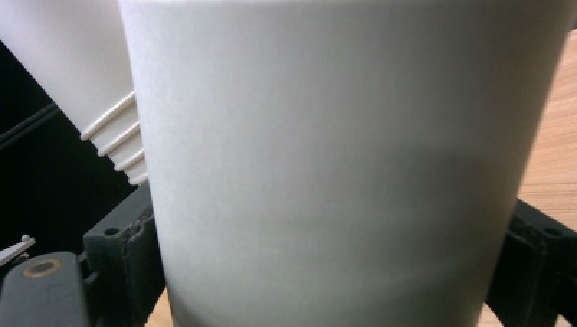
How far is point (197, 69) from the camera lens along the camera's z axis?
43 millimetres

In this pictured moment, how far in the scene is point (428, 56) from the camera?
0.129 feet

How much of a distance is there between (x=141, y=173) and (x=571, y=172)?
31.7cm

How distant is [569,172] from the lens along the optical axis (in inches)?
9.45

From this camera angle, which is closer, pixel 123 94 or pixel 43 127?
pixel 123 94

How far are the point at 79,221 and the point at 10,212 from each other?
0.220 meters

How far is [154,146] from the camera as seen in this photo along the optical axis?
2.14 inches

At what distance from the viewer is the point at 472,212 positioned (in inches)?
2.03

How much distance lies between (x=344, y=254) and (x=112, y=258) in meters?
0.047

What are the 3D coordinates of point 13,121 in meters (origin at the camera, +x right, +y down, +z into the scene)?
(-1.002, -0.152, 1.124)

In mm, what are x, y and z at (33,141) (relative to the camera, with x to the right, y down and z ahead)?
(-958, -81, 1159)

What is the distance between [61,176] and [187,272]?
1456 millimetres

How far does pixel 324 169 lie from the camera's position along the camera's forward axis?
0.146ft

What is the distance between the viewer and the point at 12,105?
112.4 centimetres

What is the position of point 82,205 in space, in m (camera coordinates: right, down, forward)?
(-0.845, 0.172, 1.268)

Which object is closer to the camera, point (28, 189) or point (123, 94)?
point (123, 94)

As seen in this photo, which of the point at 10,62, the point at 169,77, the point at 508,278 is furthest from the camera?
the point at 10,62

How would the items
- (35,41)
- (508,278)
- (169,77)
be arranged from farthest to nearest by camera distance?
(35,41) > (508,278) > (169,77)

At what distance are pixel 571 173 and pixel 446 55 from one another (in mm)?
279

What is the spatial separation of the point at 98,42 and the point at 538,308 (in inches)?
8.95

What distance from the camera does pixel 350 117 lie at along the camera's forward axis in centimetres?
4.2

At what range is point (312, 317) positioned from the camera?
0.055 meters

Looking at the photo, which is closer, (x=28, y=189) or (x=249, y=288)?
(x=249, y=288)
